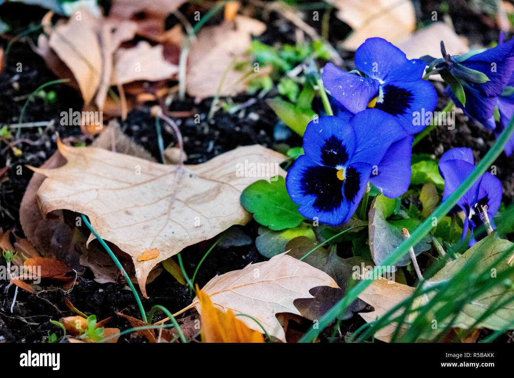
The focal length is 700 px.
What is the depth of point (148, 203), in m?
0.35
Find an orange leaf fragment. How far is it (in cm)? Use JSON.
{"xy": [223, 325], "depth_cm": 28.4}
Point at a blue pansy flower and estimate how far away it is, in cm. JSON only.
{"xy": [346, 163], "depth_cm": 31.0}
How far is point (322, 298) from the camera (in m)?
0.31
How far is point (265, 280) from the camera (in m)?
0.31
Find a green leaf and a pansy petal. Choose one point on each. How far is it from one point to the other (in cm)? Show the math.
Green leaf: pixel (391, 234), depth ~ 31.0 cm
Pansy petal: pixel (387, 61), depth ~ 31.9 cm
Gap across the image ~ 7.8 cm
Depth gap = 31.9 - 31.0 = 0.9 cm
Straight-line distance = sqrt(gap across the image**2 + depth gap**2) = sqrt(7.8**2 + 0.9**2) = 7.9 cm
